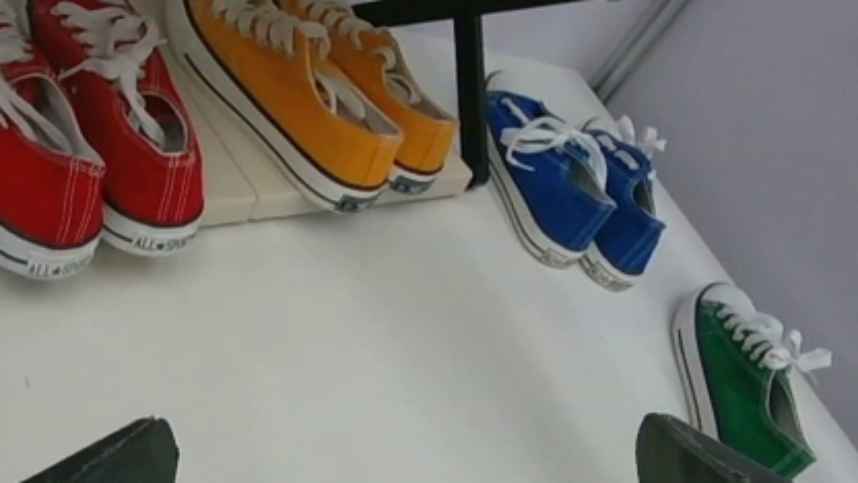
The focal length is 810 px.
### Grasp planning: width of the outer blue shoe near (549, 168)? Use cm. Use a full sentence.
Width-wise, the outer blue shoe near (549, 168) comes in at 10.0 cm.

